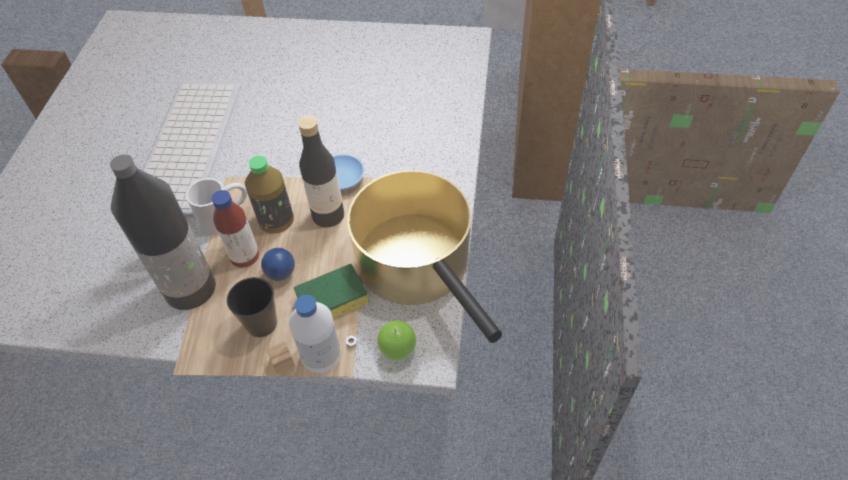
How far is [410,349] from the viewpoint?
1071 mm

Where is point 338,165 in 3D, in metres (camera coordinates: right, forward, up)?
(-0.164, 1.344, 0.143)

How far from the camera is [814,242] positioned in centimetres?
218.7

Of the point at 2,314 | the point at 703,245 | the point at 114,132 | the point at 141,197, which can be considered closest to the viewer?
the point at 141,197

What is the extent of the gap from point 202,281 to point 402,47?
728mm

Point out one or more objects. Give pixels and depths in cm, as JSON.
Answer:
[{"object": "ball", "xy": [277, 264], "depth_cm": 115.6}, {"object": "bottle", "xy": [268, 196], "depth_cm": 118.0}]

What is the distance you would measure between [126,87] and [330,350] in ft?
2.778

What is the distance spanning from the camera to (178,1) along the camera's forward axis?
3078mm

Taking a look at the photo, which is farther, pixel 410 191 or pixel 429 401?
pixel 429 401

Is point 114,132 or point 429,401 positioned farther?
point 429,401

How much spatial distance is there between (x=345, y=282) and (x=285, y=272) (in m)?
0.104

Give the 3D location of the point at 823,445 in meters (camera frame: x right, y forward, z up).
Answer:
(1.029, 1.801, -0.529)

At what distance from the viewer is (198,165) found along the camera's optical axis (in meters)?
1.345

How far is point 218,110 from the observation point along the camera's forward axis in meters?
1.438

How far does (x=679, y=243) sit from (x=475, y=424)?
88.9 cm

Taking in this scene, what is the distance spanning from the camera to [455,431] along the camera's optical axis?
1.855 meters

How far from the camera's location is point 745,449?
1.801m

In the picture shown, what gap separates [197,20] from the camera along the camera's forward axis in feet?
5.429
